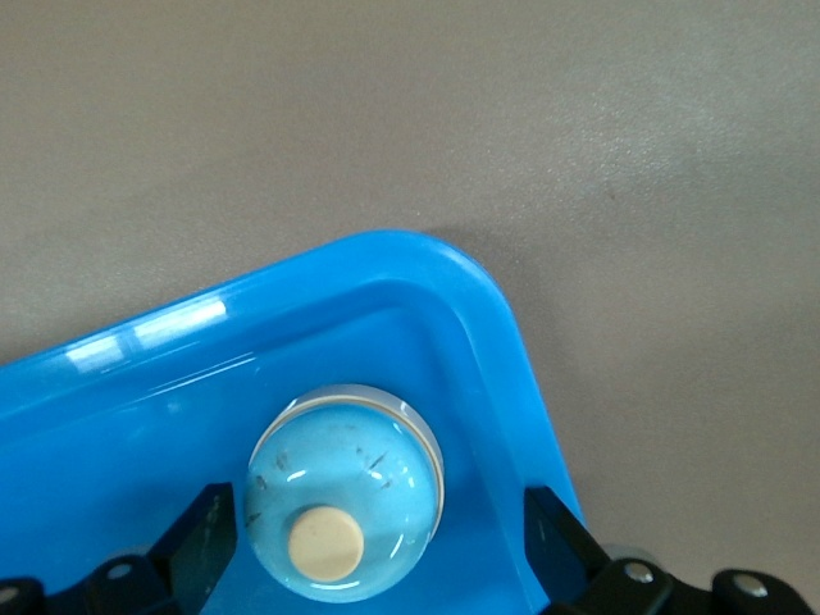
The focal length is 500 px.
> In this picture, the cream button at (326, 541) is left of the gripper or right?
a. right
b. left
b
